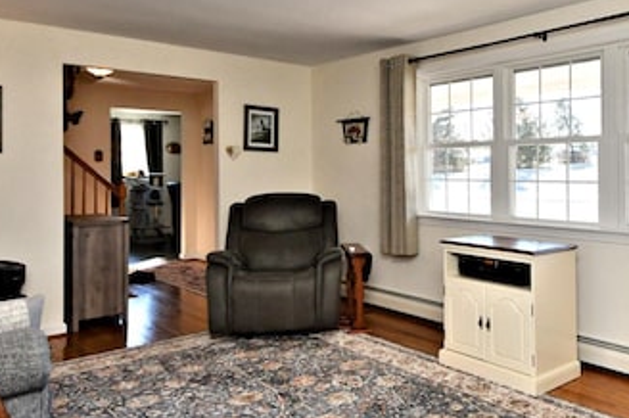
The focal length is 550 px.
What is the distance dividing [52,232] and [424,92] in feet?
10.7

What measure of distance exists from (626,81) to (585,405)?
1994 mm

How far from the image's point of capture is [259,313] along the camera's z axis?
4219 millimetres

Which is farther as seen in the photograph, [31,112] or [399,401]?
[31,112]

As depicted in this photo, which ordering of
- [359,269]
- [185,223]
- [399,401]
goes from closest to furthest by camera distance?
[399,401] < [359,269] < [185,223]

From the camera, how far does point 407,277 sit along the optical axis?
16.3 ft

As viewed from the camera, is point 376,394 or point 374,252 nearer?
point 376,394

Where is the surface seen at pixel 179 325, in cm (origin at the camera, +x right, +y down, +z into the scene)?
(-109, 96, 483)

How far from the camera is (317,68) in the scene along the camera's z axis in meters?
5.93

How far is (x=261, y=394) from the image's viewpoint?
321 cm

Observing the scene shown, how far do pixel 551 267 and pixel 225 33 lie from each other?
316 cm

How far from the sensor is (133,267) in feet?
25.3

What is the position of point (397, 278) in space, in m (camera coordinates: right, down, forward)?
(0.79, 0.64, 5.08)

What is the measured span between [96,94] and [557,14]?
5.79 m

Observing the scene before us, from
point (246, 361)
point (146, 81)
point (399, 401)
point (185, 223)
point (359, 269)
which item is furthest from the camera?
point (185, 223)

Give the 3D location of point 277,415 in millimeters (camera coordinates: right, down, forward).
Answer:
(-172, 1052, 2930)

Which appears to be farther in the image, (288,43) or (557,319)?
(288,43)

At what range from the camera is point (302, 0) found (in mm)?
3650

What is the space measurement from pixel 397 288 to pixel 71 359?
8.62 feet

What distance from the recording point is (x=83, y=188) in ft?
21.1

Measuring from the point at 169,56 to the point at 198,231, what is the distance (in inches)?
141

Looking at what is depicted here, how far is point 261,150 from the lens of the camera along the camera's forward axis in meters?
5.75

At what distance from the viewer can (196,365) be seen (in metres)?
3.74
